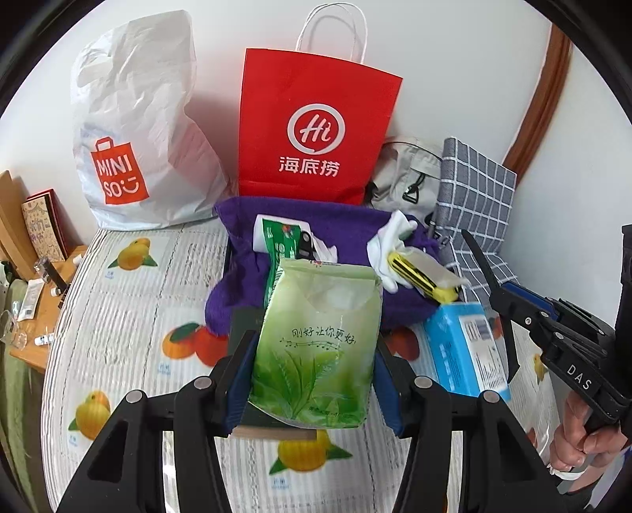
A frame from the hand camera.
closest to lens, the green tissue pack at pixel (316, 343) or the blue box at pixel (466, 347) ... green tissue pack
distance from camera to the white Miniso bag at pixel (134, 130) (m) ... 0.185
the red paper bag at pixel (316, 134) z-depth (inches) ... 12.6
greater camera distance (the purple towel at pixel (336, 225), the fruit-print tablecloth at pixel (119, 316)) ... purple towel
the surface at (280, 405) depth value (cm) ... 8.8
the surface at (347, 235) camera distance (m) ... 0.404
